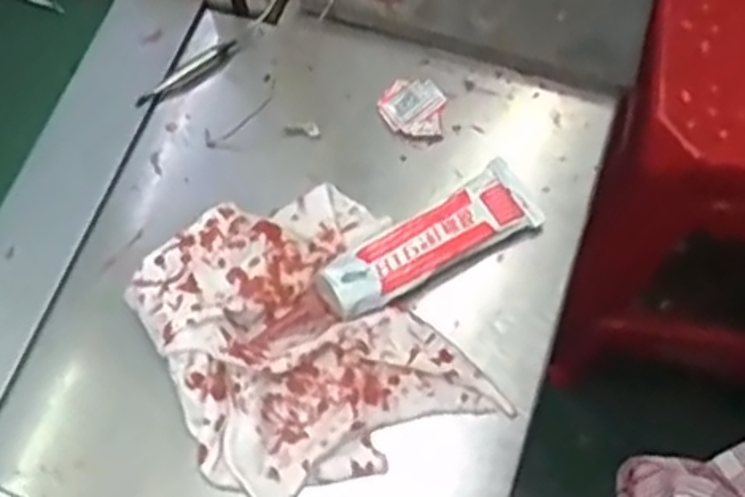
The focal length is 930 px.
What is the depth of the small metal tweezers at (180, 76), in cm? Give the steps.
Edge pixels: (135, 106), (235, 39)
Physical span across the line of sight ≈ 6.1 cm
Span in pixels = √((235 − 135)² + (106 − 39)²) = 120 px
Depth = focal length × physical span / span in pixels = 930 × 6.1 / 120 = 47.3 cm
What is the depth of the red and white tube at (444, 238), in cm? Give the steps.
Edge pixels: (331, 308), (524, 187)
Physical span across the line of sight ≈ 10.3 cm
Span in pixels = √((524 − 331)² + (308 − 187)²) = 228 px
Depth = focal length × physical span / span in pixels = 930 × 10.3 / 228 = 42.0 cm
